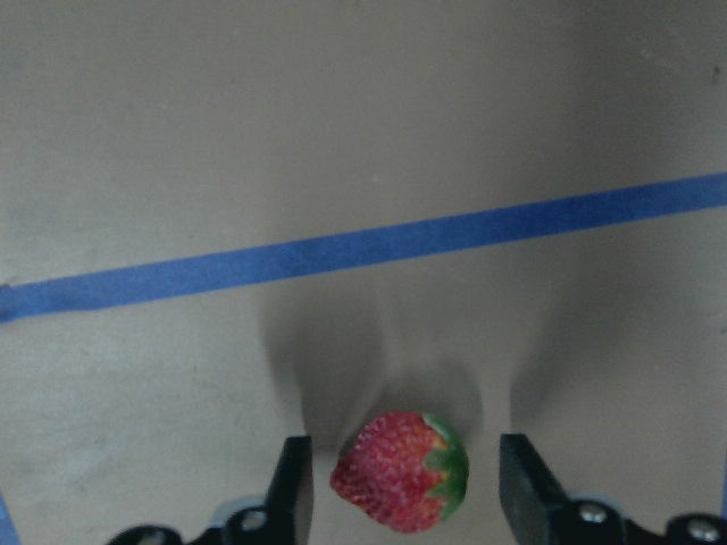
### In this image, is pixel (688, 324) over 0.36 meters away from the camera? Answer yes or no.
no

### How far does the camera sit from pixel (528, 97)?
The camera is 0.139 meters from pixel (528, 97).

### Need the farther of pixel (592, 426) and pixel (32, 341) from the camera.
Looks like pixel (592, 426).

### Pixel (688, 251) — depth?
About 0.158 meters from the camera.

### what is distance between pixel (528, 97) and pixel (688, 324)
~0.090 meters

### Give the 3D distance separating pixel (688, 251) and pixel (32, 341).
The distance is about 0.189 meters.

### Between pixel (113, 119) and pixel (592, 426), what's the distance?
Roughly 0.167 meters in a straight line.

